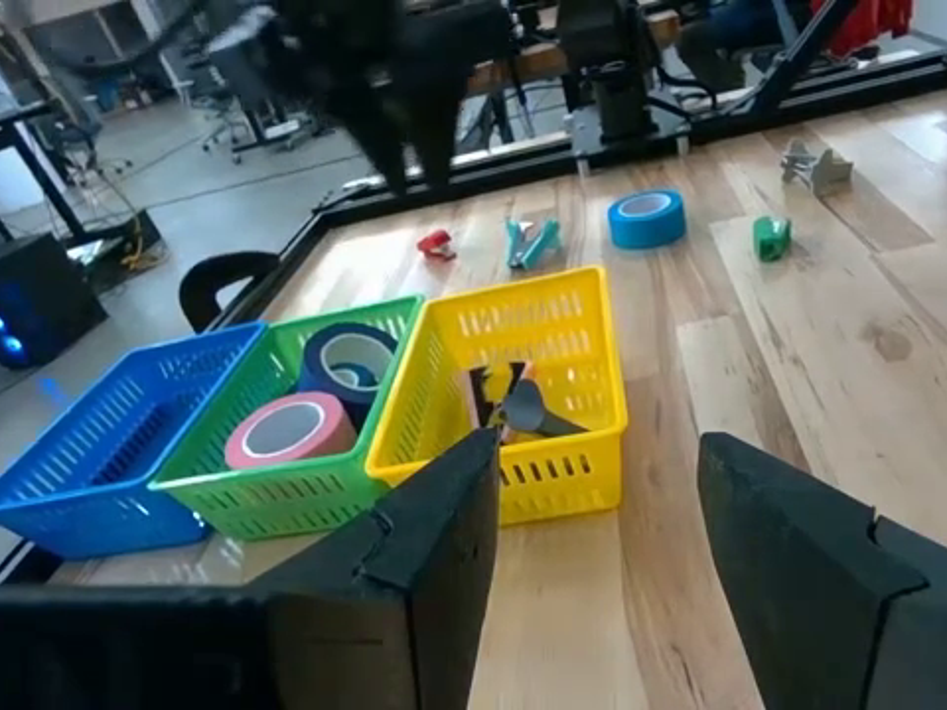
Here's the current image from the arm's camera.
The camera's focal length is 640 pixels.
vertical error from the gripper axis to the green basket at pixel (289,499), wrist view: Down 11.0 centimetres.
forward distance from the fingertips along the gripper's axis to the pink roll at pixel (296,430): 19.9 centimetres.
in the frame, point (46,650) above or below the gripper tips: Below.
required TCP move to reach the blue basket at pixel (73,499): Left 24.2 centimetres / down 11.5 centimetres / forward 17.0 centimetres.
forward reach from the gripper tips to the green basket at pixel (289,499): 16.4 centimetres.
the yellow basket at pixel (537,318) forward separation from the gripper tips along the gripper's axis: 27.8 centimetres.
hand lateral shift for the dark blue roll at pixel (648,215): Right 6.9 centimetres.
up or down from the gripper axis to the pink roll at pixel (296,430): Down.
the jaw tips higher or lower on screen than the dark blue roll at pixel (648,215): Lower.
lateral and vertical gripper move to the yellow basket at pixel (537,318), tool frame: Left 1.6 centimetres / down 5.4 centimetres.
